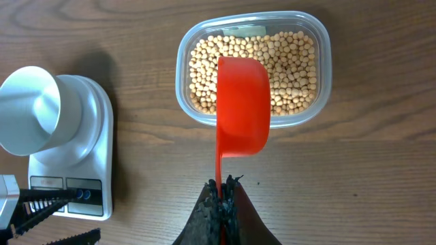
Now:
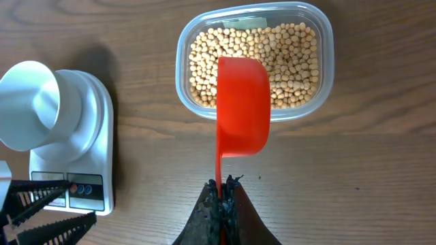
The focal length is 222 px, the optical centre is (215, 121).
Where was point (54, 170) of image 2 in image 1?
[53, 175]
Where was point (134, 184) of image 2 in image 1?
[133, 189]
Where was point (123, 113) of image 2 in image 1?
[123, 118]
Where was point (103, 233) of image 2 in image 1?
[102, 239]
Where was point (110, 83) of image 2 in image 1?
[110, 88]
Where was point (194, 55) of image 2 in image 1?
[194, 62]
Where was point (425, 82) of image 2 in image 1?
[421, 90]
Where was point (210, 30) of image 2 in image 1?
[210, 37]
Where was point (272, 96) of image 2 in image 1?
[270, 103]
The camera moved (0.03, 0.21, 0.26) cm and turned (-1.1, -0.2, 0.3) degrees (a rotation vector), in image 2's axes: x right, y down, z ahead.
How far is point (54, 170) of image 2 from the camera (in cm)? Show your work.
Same point in image 1: (53, 175)
Lens distortion: small
Corrected for the turn = (53, 175) rotated by (1.1, 0.2, -0.3) degrees = (55, 171)
Shift in x = 55 - 54 = 1 px, too small to triangulate
Depth by eye ≈ 34.5 cm
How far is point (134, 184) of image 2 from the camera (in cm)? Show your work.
Same point in image 1: (133, 189)
Lens distortion: small
Corrected for the turn = (133, 189) rotated by (1.1, 0.2, -0.3) degrees = (135, 185)
Shift in x = 135 - 134 = 1 px, too small to triangulate
Depth by eye ≈ 32.9 cm
